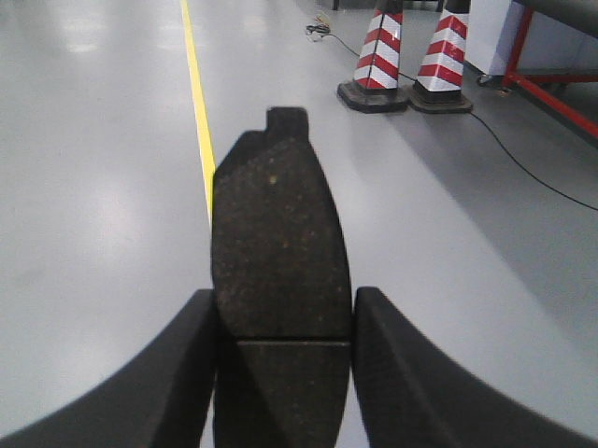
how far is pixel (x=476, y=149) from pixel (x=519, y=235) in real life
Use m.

0.67 meters

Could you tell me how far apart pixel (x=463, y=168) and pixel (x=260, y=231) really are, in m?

2.24 meters

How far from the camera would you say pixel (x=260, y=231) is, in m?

0.12 meters

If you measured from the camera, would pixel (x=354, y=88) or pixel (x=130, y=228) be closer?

Pixel (x=130, y=228)

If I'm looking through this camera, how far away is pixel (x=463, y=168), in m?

2.19 meters

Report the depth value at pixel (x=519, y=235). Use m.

1.80 meters

